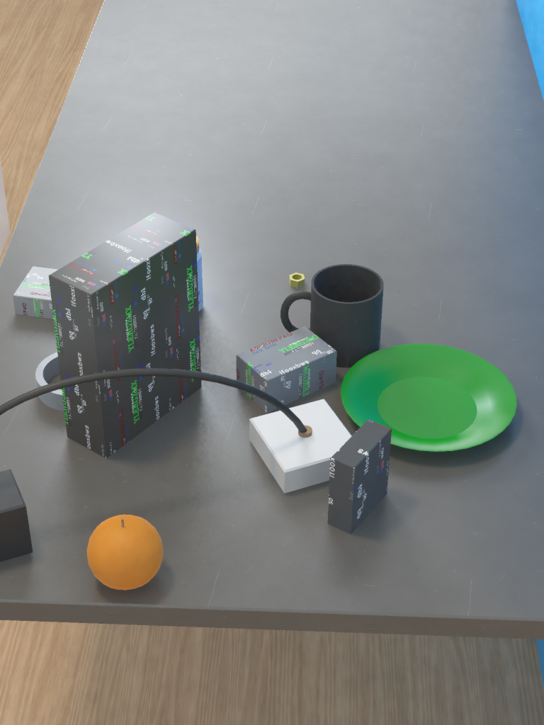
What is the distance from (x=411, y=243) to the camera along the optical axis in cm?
183.5

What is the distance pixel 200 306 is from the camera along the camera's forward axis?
5.544ft

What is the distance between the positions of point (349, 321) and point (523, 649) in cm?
80.6

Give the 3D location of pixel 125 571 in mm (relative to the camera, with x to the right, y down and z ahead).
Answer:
(-141, 201, 1266)

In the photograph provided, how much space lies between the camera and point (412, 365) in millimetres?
1590

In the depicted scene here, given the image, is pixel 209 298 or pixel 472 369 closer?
pixel 472 369

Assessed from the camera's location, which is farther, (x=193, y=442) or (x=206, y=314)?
(x=206, y=314)

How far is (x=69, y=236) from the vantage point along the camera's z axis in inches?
72.77

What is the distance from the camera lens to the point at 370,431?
4.467ft

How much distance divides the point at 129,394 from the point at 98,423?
4.8 centimetres

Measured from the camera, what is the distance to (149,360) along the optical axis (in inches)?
57.56

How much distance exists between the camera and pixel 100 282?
1.35 m

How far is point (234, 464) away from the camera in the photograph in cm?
146.0

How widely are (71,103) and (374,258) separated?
673 mm

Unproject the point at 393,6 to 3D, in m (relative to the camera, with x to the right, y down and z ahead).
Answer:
(0.233, -0.685, 2.536)

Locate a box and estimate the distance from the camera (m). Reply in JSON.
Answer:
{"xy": [287, 367], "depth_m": 1.524}

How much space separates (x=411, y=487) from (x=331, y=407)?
0.530 feet
